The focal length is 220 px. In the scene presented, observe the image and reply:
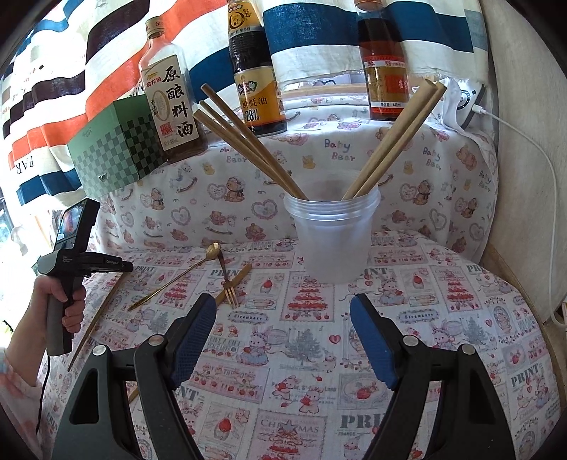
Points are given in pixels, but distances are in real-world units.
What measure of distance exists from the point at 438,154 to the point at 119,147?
1.451 ft

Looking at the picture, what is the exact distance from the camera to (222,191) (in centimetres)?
29.2

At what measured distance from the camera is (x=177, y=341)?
0.232 feet

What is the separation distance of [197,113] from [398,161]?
233mm

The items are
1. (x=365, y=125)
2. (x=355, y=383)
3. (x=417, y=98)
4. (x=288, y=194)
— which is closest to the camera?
(x=417, y=98)

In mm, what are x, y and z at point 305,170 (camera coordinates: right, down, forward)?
(28, -85, 262)

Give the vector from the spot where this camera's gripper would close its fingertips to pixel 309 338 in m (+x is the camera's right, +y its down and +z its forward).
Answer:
(0.023, 0.056, 0.056)

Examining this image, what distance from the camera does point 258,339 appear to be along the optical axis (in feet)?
0.635

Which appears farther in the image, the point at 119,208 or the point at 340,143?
the point at 119,208

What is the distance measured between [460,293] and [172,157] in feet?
1.385

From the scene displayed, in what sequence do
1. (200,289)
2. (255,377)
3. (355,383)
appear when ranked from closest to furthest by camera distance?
(355,383), (255,377), (200,289)

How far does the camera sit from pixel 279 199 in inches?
11.45

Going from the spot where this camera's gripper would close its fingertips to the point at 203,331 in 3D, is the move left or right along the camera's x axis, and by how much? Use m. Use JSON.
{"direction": "left", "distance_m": 0.039}

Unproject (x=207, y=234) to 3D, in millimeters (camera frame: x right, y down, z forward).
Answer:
(-121, -7, 331)

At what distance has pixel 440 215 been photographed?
25.0cm

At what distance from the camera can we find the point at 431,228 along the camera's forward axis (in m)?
0.274

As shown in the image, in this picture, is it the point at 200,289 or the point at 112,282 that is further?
the point at 112,282

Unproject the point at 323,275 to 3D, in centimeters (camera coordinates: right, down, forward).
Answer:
(4.4, 4.1, 23.6)

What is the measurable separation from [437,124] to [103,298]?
0.611 metres

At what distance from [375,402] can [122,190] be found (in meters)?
0.451

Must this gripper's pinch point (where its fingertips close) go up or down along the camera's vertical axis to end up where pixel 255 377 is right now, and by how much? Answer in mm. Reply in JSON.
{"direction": "down", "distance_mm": 83}

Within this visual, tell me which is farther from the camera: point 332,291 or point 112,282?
point 112,282

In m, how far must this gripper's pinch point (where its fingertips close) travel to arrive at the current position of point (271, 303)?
0.108

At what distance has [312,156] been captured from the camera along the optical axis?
0.821 ft

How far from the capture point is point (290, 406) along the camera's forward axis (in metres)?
0.133

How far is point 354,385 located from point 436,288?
5.60 inches

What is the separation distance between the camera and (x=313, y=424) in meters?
0.117
